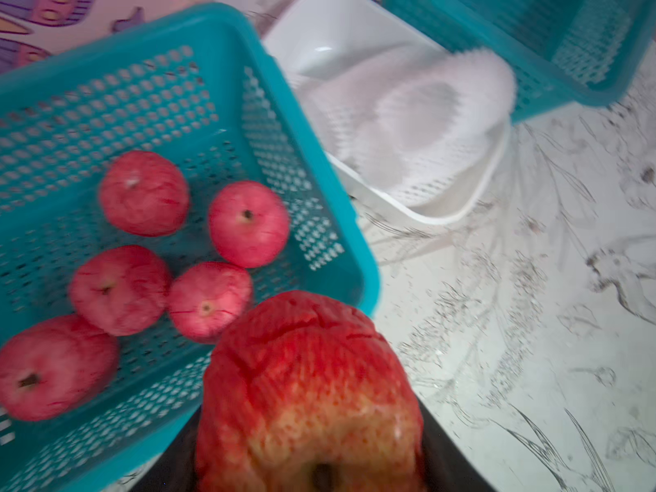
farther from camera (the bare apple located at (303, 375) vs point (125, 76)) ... point (125, 76)
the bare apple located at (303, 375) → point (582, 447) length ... 395 mm
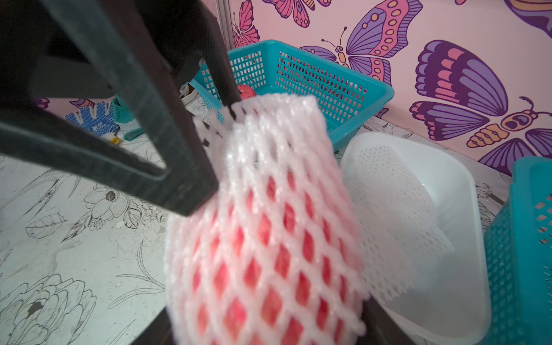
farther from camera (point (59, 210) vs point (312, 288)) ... point (59, 210)
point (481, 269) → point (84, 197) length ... 549 mm
